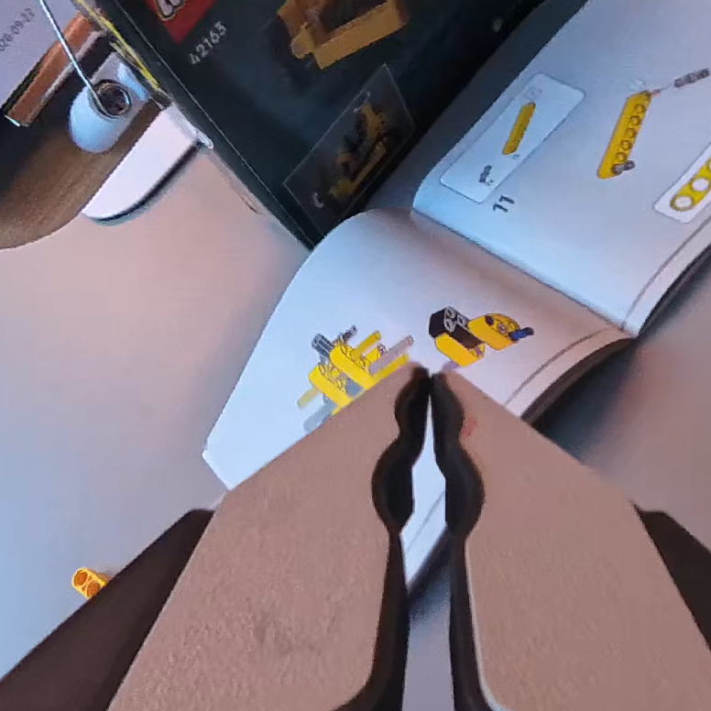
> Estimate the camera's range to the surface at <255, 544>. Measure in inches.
3.5
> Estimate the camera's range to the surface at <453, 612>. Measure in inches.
3.2
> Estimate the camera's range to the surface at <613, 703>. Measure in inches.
2.6
